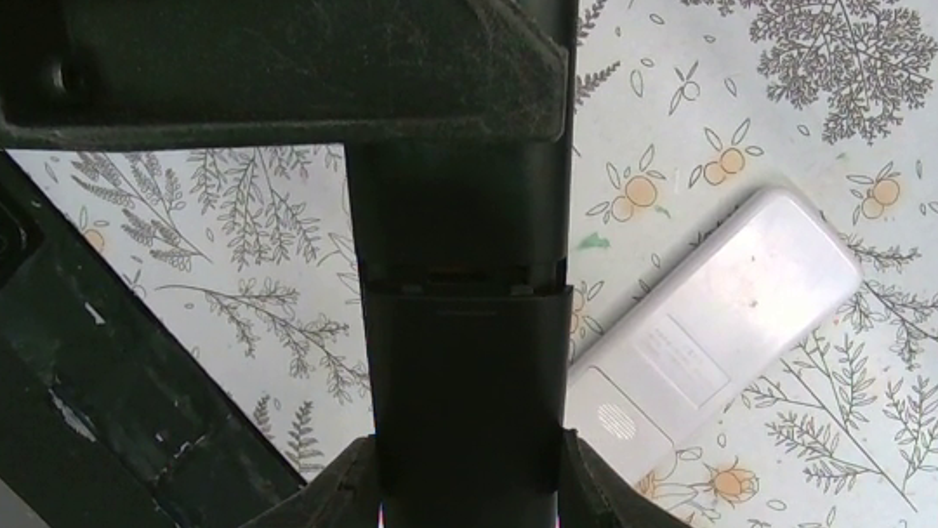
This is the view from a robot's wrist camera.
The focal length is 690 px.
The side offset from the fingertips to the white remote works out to 9.5 centimeters to the right.
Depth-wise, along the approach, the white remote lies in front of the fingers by 10.0 centimeters.
